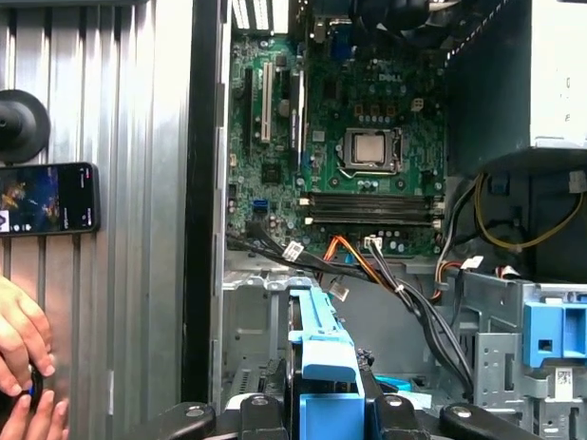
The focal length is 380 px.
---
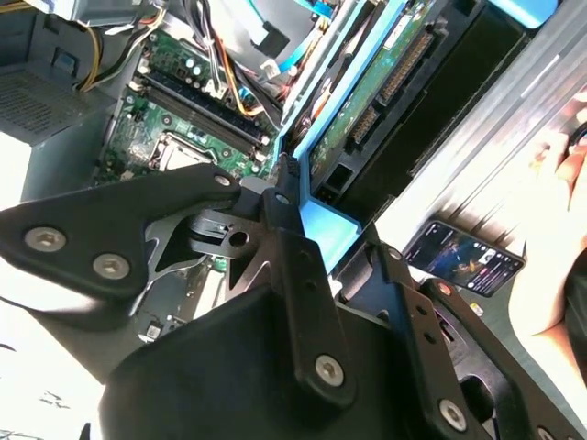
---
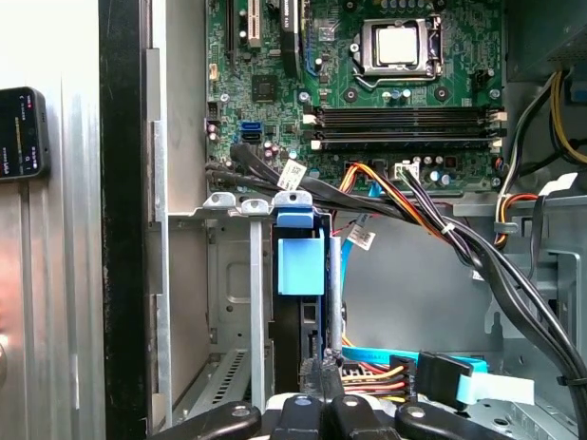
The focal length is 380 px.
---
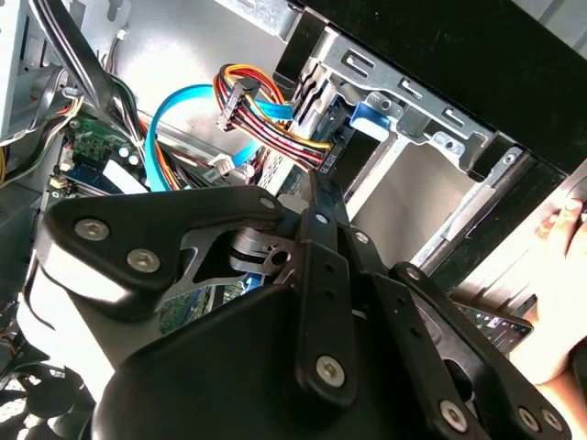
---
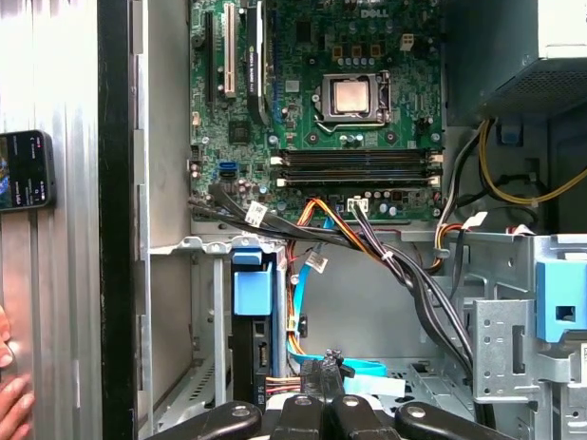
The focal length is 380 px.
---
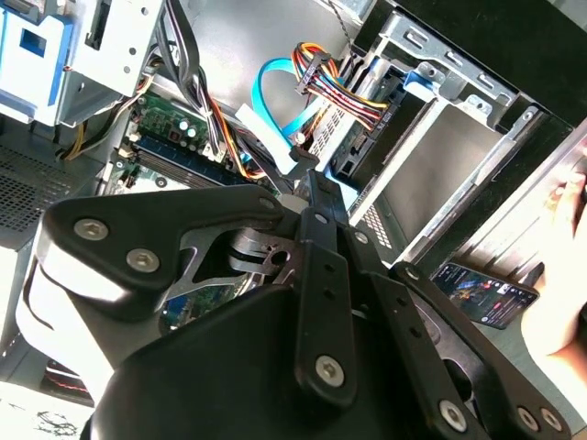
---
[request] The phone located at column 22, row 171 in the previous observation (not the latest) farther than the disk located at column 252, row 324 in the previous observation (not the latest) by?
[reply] 0.149 m
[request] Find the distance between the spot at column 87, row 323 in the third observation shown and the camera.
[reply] 0.339 m
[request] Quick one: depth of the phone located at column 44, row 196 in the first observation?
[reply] 0.418 m
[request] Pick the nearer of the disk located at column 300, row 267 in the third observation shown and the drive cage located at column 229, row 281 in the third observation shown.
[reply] the disk
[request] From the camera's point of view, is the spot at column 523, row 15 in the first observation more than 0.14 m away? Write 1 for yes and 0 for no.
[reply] 1
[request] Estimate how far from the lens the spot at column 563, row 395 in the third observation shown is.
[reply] 0.234 m
